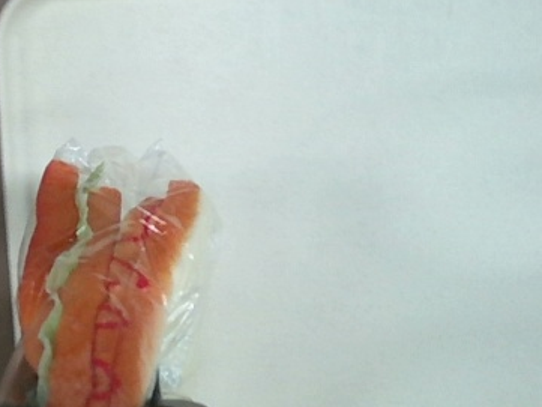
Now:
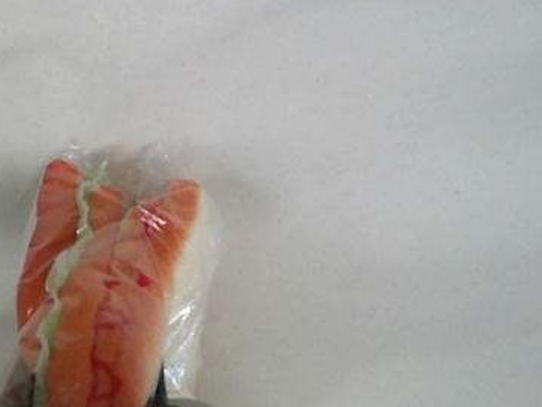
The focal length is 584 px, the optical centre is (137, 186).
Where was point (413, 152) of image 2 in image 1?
[413, 205]
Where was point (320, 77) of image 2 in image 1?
[357, 148]
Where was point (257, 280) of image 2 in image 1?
[298, 279]
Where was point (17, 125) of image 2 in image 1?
[151, 154]
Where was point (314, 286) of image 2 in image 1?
[336, 288]
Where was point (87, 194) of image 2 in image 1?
moved
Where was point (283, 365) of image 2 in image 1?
[308, 341]
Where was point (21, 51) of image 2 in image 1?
[161, 106]
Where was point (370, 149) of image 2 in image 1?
[385, 200]
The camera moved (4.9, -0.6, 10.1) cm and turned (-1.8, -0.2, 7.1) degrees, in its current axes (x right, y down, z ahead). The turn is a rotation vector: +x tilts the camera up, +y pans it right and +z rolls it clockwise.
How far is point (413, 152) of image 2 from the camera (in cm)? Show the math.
Match in image 1: (413, 205)
Lens distortion: small
Corrected for the turn = (413, 205) rotated by (1.8, 0.2, -7.1) degrees = (415, 152)
Parallax in x = 415 − 413 = 2 px, too small to triangulate
Estimated depth ≈ 20.9 cm
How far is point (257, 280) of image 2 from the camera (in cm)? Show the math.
Match in image 1: (298, 279)
Lens distortion: small
Corrected for the turn = (298, 279) rotated by (1.8, 0.2, -7.1) degrees = (309, 240)
Parallax in x = 309 − 257 = 52 px
Pixels from centre = 309 − 137 = 172 px
Depth = (focal length × move right − pixels from centre × move ahead) / parallax = (584 × 4.9 − 172 × 10.1) / 52 = (2861.6 − 1737.2) / 52 = 1124.4 / 52 = 21.6 cm
